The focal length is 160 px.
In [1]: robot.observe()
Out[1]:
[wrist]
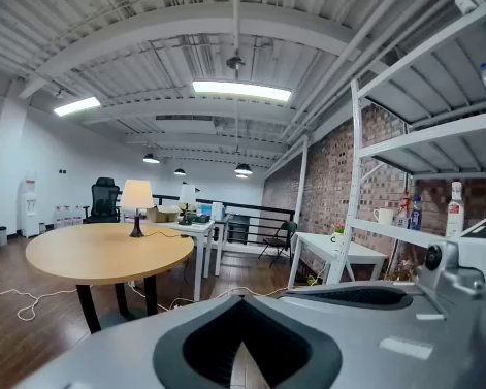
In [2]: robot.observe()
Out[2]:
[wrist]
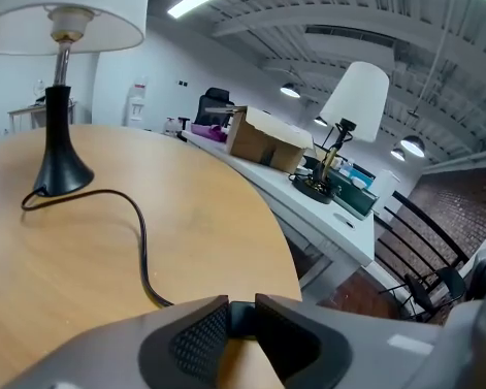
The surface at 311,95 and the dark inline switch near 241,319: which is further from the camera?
surface at 311,95
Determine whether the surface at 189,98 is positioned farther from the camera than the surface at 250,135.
yes
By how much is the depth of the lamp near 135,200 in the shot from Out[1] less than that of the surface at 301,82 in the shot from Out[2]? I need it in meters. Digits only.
3.63
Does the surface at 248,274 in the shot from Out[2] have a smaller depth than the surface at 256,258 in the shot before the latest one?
yes
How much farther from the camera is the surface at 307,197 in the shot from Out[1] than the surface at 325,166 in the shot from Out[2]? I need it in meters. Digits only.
2.57
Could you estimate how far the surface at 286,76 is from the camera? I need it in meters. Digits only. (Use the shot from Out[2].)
4.66
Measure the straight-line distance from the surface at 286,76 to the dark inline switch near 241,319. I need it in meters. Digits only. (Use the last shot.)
6.31
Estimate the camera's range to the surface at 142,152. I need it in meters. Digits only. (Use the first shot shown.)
5.70
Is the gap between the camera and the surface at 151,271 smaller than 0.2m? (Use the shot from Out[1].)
no
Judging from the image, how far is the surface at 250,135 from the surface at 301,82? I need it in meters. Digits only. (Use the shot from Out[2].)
5.60
